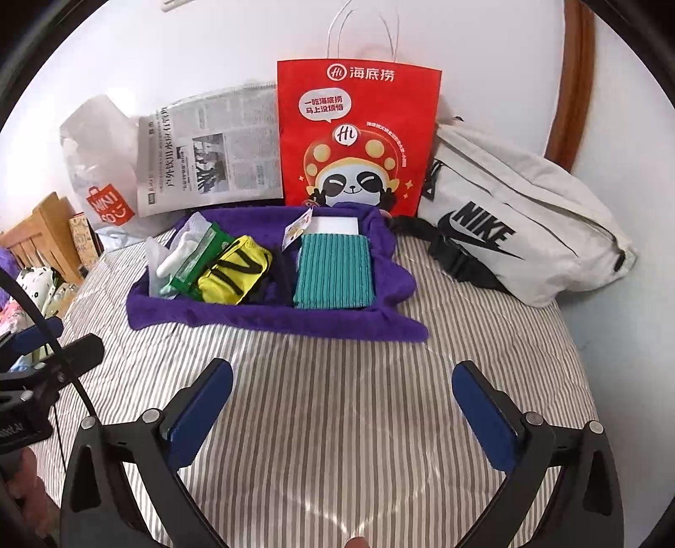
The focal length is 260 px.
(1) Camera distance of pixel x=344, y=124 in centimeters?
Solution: 32.4 centimeters
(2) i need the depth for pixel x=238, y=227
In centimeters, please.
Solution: 41.0 centimeters
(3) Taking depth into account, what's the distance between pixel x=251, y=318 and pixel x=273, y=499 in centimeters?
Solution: 19.1 centimeters
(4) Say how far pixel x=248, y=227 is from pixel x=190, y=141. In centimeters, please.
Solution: 19.0 centimeters
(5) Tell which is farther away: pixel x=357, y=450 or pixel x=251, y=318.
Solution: Pixel x=251, y=318
